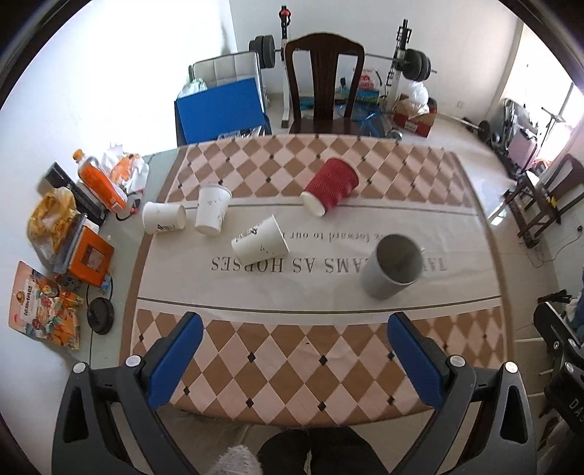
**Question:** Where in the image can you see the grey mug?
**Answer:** 392,266

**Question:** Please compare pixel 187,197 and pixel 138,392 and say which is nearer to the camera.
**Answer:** pixel 138,392

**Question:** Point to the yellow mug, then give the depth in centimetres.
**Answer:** Yellow mug not visible

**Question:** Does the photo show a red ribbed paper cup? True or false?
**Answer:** True

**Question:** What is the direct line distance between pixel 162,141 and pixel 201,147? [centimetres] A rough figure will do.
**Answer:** 47

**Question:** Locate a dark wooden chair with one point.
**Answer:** 324,84

